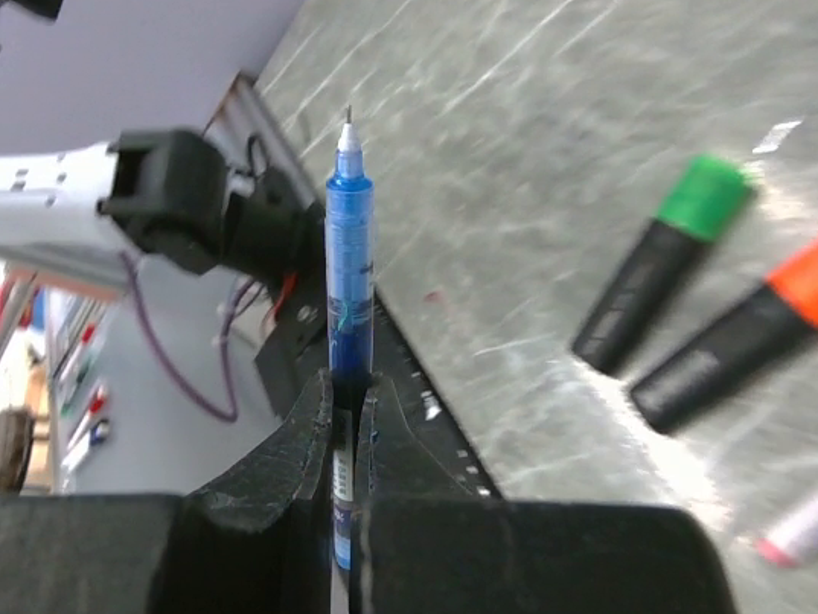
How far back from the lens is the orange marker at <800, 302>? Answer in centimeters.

22 centimeters.

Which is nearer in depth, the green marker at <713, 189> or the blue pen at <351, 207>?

The blue pen.

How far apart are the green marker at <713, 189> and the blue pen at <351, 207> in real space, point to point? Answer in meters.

0.21 meters.

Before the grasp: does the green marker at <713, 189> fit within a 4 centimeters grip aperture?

Yes.

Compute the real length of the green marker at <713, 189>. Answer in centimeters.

10 centimeters.

